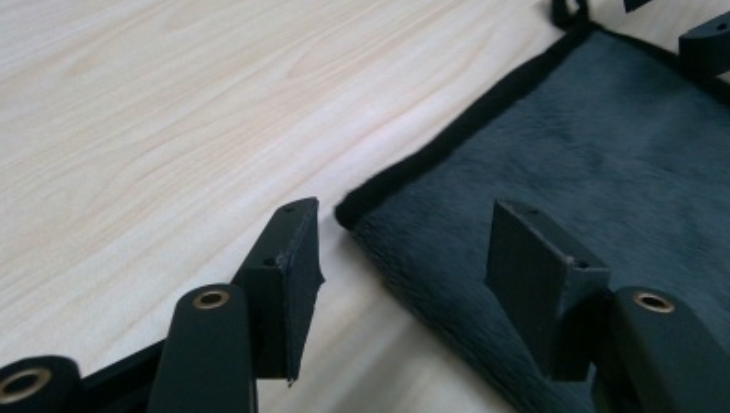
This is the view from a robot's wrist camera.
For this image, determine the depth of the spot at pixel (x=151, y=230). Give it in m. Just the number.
0.144
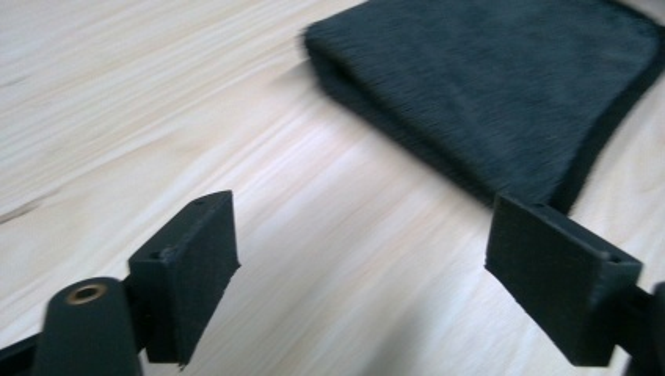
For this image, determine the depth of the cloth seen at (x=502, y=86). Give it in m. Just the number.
0.186
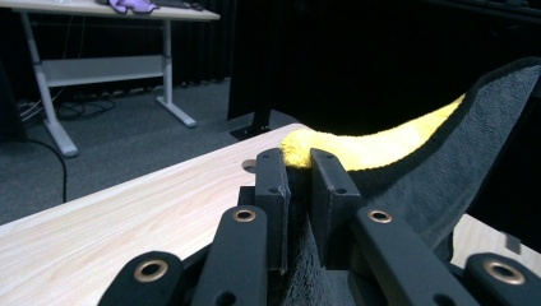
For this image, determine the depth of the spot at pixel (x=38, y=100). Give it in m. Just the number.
1.795
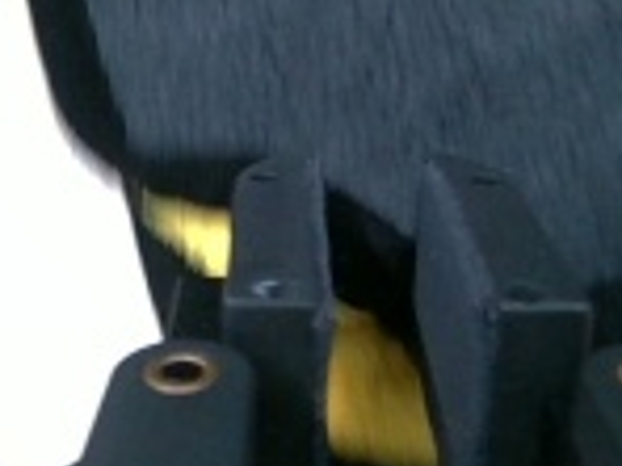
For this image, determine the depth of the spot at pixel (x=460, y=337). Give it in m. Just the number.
0.081
